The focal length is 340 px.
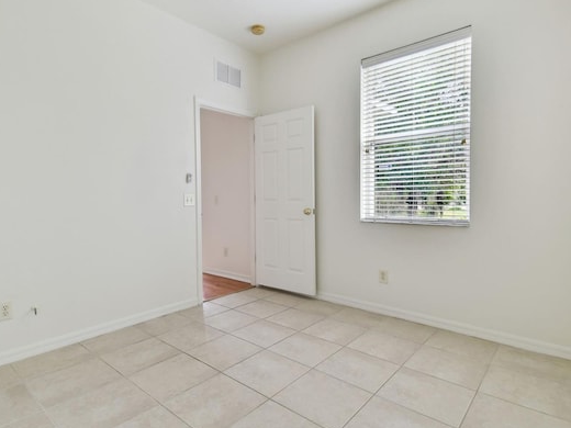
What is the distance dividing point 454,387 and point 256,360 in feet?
4.03

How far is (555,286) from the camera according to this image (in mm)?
2294

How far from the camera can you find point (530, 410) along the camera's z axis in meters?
1.74

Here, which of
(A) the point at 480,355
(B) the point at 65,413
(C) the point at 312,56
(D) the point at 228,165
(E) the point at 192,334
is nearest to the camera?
(B) the point at 65,413

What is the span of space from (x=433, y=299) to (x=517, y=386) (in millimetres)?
954

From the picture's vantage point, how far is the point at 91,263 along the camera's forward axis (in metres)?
2.78

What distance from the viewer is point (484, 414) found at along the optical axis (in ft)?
5.63

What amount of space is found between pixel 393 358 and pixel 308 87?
2.77 m

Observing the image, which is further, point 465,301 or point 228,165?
point 228,165

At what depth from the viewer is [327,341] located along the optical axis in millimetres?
2604

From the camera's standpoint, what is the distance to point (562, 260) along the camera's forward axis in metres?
2.26

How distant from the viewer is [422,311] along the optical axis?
2.93 metres

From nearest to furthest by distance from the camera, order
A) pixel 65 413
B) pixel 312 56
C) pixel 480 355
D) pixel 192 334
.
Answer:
pixel 65 413, pixel 480 355, pixel 192 334, pixel 312 56

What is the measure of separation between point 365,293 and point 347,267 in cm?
31

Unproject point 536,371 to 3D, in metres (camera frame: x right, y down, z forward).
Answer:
(1.58, 0.99, 2.12)

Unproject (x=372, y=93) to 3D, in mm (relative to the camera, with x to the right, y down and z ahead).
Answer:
(826, -1136, 3169)

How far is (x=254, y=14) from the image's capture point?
126 inches

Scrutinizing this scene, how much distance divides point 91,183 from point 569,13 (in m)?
3.64

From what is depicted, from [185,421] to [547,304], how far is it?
243 centimetres

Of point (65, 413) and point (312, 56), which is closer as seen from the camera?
point (65, 413)

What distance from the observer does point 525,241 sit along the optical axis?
240 cm

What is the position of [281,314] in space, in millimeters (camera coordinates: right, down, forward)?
(-34, 952, 3231)

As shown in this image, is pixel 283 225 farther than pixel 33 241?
Yes
